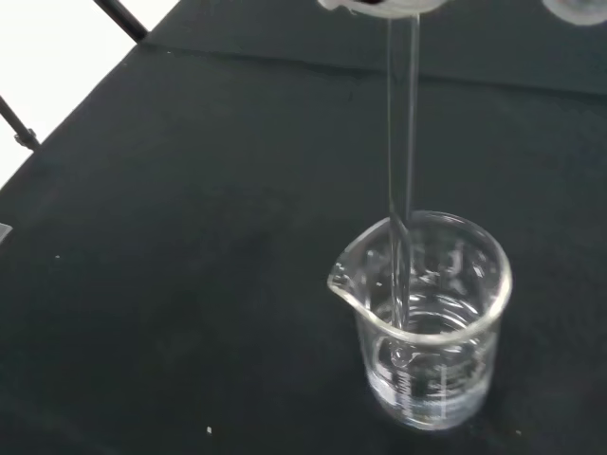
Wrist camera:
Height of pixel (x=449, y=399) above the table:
3.5 centimetres
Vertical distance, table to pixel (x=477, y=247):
8.6 centimetres
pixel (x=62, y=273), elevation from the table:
0.0 centimetres
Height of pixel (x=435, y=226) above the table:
8.7 centimetres
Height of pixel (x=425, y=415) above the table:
1.8 centimetres
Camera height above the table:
29.9 centimetres
